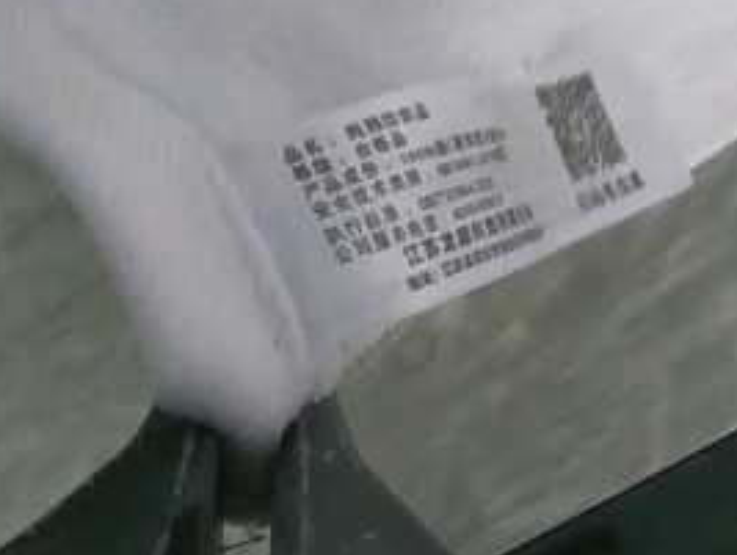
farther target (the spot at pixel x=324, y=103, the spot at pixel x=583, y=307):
The spot at pixel x=583, y=307
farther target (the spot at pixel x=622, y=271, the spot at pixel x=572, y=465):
The spot at pixel x=572, y=465
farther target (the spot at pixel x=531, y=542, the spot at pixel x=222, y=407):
The spot at pixel x=531, y=542
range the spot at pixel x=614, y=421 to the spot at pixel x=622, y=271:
64 mm
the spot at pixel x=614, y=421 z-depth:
328 mm
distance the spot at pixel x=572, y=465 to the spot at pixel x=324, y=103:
179 mm
